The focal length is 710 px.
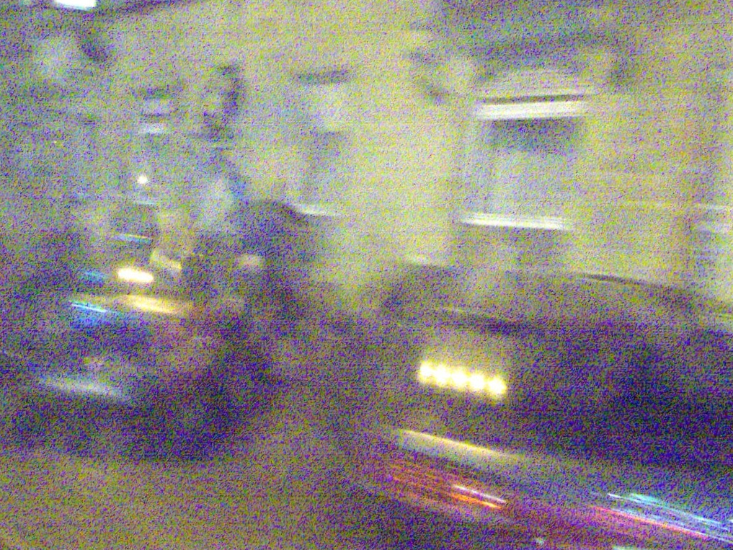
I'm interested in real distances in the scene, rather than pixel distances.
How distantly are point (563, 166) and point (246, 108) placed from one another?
6444 mm

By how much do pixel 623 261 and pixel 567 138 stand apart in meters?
2.05

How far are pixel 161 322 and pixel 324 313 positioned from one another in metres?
6.02

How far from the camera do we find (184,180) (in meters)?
12.6

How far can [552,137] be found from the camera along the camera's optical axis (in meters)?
9.69

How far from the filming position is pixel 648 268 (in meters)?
8.18

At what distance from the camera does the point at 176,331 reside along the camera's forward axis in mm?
4540

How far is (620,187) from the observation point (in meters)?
8.38

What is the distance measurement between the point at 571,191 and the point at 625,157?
3.84ft

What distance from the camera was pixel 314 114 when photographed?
11.2 m

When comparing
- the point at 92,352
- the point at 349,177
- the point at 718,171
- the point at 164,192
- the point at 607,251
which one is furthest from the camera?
the point at 164,192

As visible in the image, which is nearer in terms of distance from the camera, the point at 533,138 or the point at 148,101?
the point at 533,138

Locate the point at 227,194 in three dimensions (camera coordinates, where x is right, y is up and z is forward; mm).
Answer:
(-2648, 1461, 13297)

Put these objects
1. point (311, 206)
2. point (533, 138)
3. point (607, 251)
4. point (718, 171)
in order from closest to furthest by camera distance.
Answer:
point (718, 171) < point (607, 251) < point (533, 138) < point (311, 206)

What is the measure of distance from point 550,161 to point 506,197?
0.73 meters

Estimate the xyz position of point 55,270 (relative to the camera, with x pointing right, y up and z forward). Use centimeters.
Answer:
(-228, 3, 500)

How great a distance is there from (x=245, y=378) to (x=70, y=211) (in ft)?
29.2

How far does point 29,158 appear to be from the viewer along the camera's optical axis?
16.1 metres

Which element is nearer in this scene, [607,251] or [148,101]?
[607,251]

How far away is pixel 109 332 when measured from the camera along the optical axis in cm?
445

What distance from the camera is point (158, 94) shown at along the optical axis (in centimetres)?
1328

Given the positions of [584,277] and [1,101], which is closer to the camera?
[584,277]

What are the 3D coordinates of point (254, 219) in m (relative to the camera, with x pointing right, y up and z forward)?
(-1.44, 0.68, 9.03)
